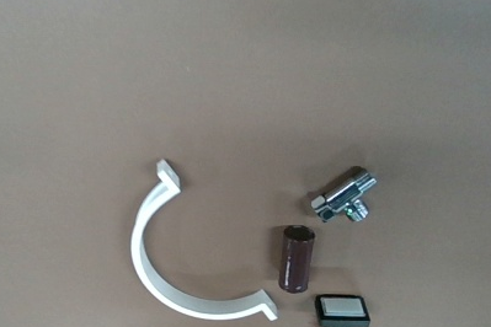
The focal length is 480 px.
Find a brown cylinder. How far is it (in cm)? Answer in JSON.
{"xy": [299, 237], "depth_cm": 44.3}
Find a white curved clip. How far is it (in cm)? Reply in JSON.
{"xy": [176, 299], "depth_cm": 49.3}
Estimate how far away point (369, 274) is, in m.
0.486
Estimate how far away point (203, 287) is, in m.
0.504
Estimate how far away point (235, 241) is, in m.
0.475
